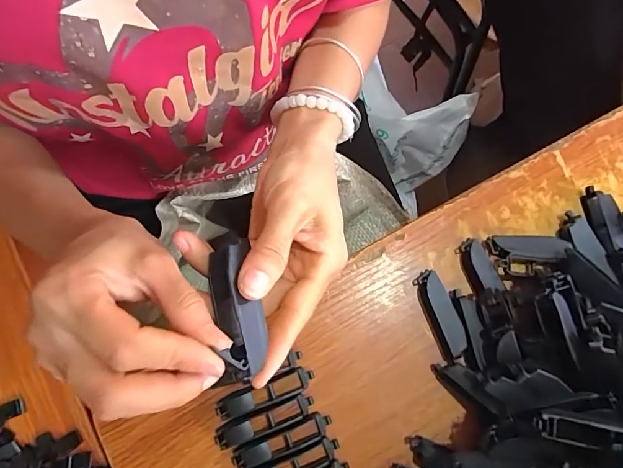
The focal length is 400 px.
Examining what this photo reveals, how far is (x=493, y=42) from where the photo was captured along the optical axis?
2.330 feet

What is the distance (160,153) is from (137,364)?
0.176m

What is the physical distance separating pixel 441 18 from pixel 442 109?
0.774ft

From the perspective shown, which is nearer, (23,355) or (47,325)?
(47,325)

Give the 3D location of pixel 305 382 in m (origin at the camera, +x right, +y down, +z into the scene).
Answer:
(-0.005, 0.119, 0.323)

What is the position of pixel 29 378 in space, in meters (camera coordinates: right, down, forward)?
(-0.228, 0.117, 0.326)

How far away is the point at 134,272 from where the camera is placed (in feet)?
0.626

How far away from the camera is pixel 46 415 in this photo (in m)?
0.321

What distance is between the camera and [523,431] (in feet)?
0.893

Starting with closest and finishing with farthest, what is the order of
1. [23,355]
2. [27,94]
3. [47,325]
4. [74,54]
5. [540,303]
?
[47,325]
[74,54]
[27,94]
[540,303]
[23,355]

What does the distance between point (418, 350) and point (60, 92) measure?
30.9 cm

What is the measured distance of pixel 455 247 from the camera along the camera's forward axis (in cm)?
35.2

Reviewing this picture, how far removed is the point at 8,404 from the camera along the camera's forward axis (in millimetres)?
322

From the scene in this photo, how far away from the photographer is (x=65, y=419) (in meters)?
0.321

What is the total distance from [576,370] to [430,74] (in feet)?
2.490

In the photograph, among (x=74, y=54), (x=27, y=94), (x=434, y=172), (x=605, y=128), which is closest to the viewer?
(x=74, y=54)

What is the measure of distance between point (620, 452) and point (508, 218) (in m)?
0.187

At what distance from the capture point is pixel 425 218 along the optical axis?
36.0 cm

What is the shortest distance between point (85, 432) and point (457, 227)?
13.77 inches

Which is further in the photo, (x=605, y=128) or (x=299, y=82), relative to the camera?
(x=605, y=128)

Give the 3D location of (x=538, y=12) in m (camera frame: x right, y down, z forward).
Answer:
(0.298, -0.290, 0.530)

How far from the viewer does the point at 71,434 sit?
318 millimetres
